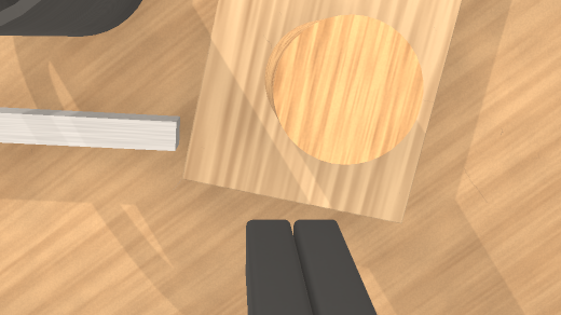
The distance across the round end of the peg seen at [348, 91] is 4.9 cm.
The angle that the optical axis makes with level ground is 75 deg.
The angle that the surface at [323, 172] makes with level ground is 0 deg.
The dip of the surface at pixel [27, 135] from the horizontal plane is 0 deg.
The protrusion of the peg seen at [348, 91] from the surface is 4.6 cm.
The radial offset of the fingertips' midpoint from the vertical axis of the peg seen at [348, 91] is 4.7 cm.
